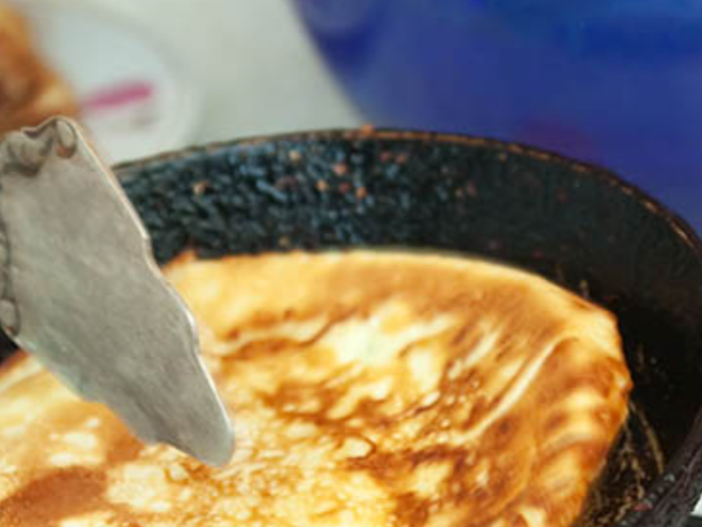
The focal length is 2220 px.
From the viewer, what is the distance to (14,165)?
2.26 ft

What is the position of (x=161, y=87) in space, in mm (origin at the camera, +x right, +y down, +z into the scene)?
(-93, -86, 1106)

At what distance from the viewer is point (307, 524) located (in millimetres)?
676

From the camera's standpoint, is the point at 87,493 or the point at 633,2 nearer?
the point at 87,493

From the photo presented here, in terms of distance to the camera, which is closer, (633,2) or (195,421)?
(195,421)

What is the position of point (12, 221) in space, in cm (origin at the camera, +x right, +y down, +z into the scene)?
(-10, -1, 69)

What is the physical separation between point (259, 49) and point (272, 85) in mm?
53

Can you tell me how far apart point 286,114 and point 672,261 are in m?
0.44

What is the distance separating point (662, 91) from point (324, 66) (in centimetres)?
18

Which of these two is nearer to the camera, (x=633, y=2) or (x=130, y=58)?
(x=633, y=2)

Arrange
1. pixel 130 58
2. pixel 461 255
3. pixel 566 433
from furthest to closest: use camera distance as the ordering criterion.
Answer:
pixel 130 58, pixel 461 255, pixel 566 433

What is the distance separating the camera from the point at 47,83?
3.62 feet

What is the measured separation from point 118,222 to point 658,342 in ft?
0.63

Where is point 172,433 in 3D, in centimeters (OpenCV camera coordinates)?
(-5, 5, 69)

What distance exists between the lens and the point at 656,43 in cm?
87

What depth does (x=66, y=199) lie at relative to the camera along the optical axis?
0.68 m

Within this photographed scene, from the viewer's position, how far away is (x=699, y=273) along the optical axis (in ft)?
2.29

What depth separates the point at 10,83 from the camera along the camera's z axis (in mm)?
1116

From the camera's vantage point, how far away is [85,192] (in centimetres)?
67

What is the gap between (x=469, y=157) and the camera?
0.80 m

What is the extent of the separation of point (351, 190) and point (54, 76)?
343 millimetres

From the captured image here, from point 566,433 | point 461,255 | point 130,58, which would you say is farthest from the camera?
point 130,58

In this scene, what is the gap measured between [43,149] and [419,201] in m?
0.18
